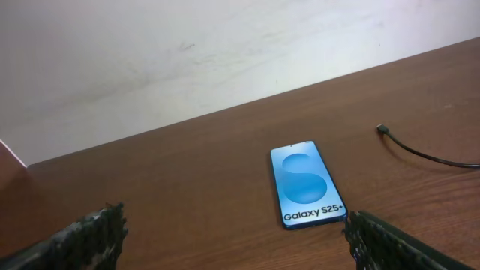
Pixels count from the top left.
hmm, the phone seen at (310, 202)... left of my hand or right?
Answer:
right
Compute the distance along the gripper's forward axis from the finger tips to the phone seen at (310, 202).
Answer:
16.1 cm
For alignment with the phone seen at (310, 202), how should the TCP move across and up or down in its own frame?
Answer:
right by 8.7 cm / down by 13.2 cm
